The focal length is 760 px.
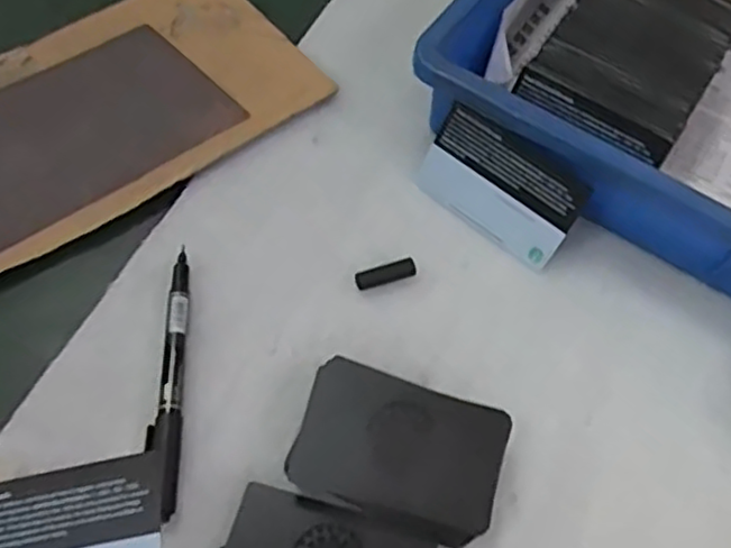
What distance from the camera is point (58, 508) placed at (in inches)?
10.19

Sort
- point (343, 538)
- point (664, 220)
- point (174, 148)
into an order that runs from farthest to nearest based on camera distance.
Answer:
1. point (174, 148)
2. point (664, 220)
3. point (343, 538)

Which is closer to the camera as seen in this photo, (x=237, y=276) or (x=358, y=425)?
(x=358, y=425)

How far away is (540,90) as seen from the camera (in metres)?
0.392

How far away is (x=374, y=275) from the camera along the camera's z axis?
38.0cm

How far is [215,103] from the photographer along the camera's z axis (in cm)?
40.9

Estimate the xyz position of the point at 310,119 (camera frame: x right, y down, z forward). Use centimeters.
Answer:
(-3.1, -8.7, 42.9)

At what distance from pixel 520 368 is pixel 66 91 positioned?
0.946 ft

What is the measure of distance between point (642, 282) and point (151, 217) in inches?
10.17

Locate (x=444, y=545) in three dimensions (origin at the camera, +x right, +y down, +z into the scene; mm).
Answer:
(33, 115, 322)

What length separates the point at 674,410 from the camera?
1.196 feet

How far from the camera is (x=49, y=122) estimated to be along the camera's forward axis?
39.5 centimetres

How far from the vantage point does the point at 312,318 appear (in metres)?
0.373

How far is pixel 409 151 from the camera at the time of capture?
416 millimetres

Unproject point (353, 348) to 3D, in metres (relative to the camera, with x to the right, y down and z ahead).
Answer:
(-0.006, 0.036, 0.368)

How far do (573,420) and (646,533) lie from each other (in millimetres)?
58

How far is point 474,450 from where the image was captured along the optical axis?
0.328 m

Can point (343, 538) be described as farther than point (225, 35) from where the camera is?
No

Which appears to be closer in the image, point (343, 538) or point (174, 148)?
point (343, 538)

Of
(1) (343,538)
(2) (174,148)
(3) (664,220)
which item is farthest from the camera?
(2) (174,148)

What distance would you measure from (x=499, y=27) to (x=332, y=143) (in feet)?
0.388

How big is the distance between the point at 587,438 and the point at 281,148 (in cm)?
22.0

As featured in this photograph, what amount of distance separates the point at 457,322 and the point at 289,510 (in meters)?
0.123
